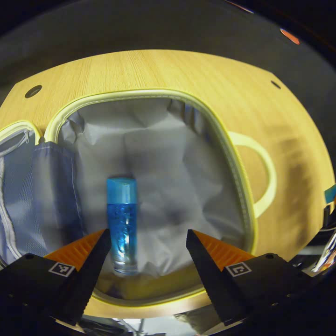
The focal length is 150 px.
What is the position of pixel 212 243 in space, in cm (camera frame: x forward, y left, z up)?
(11.6, -4.3, -7.6)

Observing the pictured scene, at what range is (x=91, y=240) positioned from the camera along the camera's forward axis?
10.7cm

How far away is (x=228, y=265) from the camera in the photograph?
3.02 inches

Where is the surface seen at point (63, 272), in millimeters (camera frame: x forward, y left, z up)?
(49, 57, -69)

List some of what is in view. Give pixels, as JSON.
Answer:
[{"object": "suitcase handle", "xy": [273, 177]}, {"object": "pale yellow suitcase", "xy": [242, 163]}, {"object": "blue bottle", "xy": [121, 219]}]

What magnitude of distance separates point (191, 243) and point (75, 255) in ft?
0.35

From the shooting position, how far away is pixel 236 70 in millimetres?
230

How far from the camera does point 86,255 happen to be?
3.21 inches

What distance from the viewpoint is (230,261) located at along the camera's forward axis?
0.08 metres

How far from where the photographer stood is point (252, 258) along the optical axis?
0.07 m

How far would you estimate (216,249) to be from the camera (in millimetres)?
104

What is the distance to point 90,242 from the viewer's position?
0.10 meters
